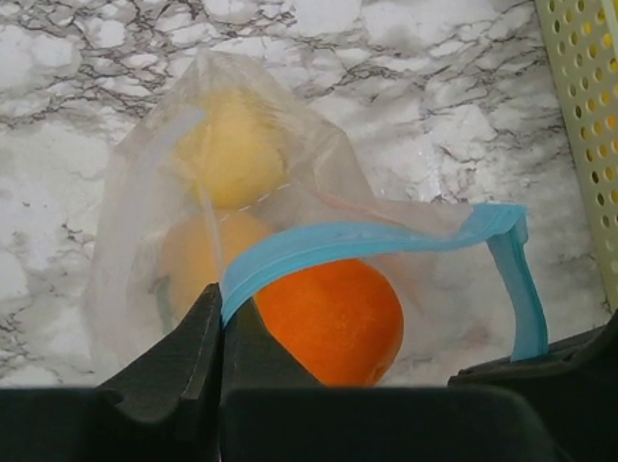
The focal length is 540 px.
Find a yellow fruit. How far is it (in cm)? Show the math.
Position in the image: (231, 157)
Edge pixels: (200, 100), (258, 198)
Apparent span = sqrt((258 - 200)**2 + (198 - 100)**2) = 114 px
True span ~ 8.1 cm
Distance from the camera = focal length * true span / apparent span = 540 * 8.1 / 114 = 38.4 cm
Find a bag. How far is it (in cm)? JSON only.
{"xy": [238, 191], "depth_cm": 37.8}
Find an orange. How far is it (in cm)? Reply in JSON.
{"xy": [334, 314], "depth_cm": 24.3}
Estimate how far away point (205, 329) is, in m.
0.108
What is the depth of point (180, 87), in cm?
38.7
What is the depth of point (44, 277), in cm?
38.6
